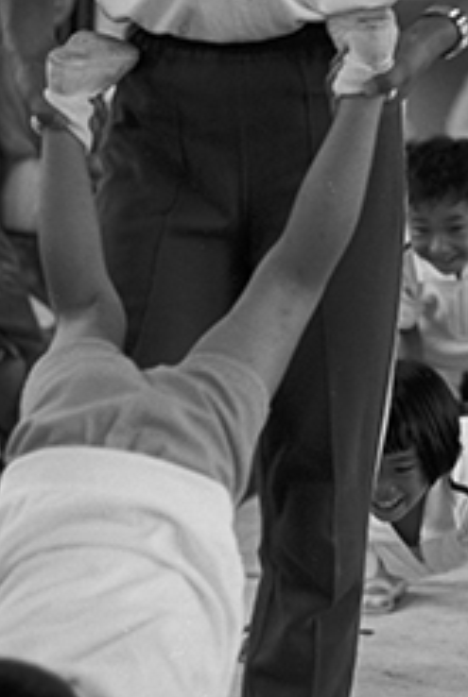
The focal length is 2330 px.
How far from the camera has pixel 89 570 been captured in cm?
164

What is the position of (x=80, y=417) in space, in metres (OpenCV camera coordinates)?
(-0.12, 0.05, 1.77)

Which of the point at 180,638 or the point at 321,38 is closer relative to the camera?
the point at 180,638

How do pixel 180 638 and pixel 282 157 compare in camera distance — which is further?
pixel 282 157

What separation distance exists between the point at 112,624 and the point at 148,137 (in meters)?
0.63

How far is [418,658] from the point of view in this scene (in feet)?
11.1

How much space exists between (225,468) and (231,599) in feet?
0.38

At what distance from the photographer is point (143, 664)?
5.25ft

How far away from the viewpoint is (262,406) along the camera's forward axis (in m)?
1.87

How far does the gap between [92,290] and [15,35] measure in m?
0.27

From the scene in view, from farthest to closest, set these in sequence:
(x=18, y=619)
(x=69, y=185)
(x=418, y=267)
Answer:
(x=418, y=267)
(x=69, y=185)
(x=18, y=619)

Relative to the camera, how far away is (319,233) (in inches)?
78.2

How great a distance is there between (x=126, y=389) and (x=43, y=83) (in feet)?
1.28

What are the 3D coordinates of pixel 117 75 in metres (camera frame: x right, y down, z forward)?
(-0.10, -0.25, 2.08)

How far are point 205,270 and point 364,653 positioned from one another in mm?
1455

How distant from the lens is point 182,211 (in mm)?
2078

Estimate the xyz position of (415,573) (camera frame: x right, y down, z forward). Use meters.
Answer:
(0.26, 0.33, 3.41)

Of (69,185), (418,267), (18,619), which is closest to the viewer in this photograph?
(18,619)

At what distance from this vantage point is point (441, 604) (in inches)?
148

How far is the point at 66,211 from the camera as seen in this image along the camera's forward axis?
2019 millimetres

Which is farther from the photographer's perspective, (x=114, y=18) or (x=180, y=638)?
(x=114, y=18)

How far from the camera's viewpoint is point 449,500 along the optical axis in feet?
9.78

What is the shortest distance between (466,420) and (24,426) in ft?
4.89
